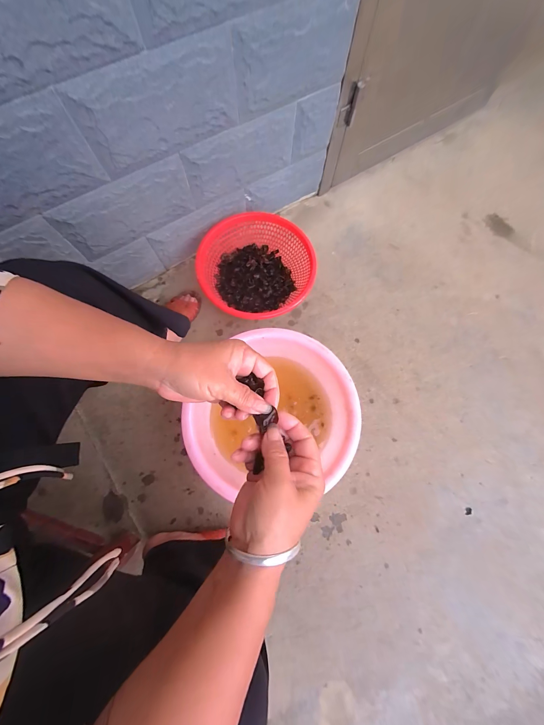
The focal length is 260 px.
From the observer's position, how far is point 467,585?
57.5 centimetres

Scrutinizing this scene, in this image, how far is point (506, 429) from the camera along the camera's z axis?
659 mm

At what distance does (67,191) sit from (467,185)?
3.618 ft

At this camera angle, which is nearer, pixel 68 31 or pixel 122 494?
pixel 68 31

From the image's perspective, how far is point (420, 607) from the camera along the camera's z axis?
1.888ft

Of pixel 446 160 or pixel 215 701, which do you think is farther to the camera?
pixel 446 160

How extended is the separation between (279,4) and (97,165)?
0.38 m

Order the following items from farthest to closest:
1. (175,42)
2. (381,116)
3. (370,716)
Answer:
(381,116), (370,716), (175,42)

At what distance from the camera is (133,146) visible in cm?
45.0

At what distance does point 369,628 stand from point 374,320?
71.7 centimetres

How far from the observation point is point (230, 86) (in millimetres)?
443

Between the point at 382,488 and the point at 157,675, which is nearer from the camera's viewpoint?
the point at 157,675

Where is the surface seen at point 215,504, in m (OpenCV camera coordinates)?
(-0.133, 0.335, 0.607)

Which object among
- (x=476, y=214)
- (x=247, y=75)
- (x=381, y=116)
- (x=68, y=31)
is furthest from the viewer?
(x=476, y=214)

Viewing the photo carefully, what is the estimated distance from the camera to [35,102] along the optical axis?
1.143ft

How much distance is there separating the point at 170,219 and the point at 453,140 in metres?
0.98

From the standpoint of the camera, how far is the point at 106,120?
0.40 m

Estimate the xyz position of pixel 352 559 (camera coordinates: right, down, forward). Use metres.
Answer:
(0.185, 0.453, 0.593)

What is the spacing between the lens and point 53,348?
209 mm

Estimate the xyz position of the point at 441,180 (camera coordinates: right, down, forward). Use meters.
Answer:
(0.552, -0.590, 0.839)

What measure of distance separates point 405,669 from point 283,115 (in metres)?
1.20

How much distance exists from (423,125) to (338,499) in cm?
112.7

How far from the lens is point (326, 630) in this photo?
56.0cm
